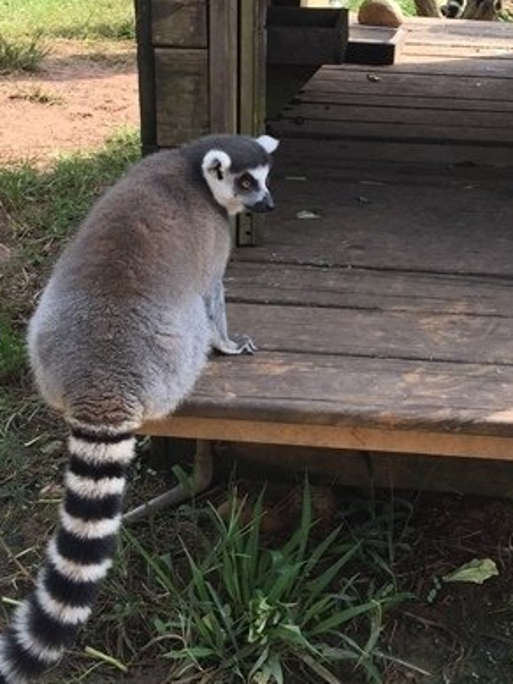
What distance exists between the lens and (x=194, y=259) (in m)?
3.07

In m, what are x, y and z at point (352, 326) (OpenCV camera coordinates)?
(0.26, -0.04, 3.30)

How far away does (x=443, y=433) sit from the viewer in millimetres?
2816

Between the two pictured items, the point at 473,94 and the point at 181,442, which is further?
the point at 473,94

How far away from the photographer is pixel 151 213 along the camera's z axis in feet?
10.1

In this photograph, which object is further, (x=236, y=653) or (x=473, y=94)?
(x=473, y=94)

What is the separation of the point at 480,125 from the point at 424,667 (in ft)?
9.99

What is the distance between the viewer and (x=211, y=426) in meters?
2.93

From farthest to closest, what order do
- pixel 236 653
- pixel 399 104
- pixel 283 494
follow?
1. pixel 399 104
2. pixel 283 494
3. pixel 236 653

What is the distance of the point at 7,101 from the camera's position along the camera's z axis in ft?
24.2

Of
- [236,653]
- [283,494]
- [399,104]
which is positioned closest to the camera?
[236,653]

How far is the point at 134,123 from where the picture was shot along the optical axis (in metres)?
6.97

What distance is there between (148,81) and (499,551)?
1698 millimetres

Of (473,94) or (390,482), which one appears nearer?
(390,482)

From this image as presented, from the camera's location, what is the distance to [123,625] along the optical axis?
3116mm

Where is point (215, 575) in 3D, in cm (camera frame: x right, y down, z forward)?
(-11, 61, 322)

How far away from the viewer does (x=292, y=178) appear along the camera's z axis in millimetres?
4631

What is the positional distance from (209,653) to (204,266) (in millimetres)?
953

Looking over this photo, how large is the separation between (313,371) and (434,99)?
320 centimetres

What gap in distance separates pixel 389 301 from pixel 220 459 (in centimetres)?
68

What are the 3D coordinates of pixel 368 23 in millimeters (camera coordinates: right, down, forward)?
(698, -1992, 7398)

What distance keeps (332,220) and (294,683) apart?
1.70 metres

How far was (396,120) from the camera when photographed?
551cm
